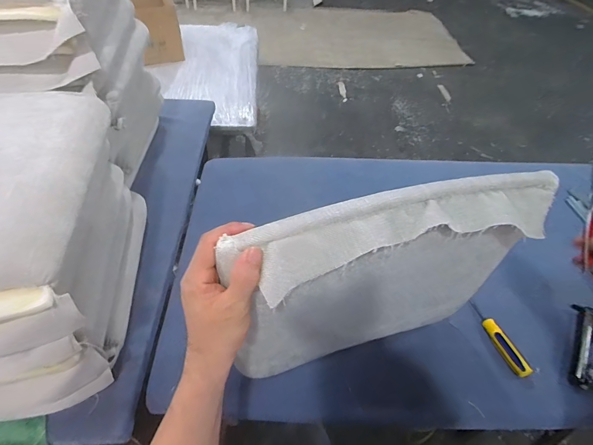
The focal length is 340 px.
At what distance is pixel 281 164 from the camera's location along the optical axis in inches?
41.56

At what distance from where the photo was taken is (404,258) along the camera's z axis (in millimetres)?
431

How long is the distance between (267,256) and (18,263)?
275mm

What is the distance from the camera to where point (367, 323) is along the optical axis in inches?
21.29

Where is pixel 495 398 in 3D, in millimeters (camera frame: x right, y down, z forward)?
(355, 313, 615)

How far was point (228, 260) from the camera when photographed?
337 mm

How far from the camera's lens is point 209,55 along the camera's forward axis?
1.823 meters

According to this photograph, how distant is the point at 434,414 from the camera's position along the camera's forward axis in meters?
0.607

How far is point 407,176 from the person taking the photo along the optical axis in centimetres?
111.0

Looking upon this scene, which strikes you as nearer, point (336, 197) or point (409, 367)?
point (409, 367)

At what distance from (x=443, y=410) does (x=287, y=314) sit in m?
0.394

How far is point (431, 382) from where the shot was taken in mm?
632

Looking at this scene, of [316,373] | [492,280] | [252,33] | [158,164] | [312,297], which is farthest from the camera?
[252,33]

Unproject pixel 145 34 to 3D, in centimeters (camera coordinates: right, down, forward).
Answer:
(-38.8, -48.3, 88.3)

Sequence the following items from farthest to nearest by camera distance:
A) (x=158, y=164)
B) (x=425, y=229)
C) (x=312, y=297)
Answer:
1. (x=158, y=164)
2. (x=312, y=297)
3. (x=425, y=229)

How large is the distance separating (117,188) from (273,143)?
2170 millimetres

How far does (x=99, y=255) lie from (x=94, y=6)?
447mm

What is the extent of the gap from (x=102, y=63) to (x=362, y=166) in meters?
0.741

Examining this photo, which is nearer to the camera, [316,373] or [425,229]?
[425,229]

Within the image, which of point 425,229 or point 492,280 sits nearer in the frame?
point 425,229

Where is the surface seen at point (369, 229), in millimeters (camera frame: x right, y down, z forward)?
(78, 8, 367)

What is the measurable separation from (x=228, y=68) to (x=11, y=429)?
1.595 metres

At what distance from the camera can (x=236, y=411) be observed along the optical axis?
1.925ft
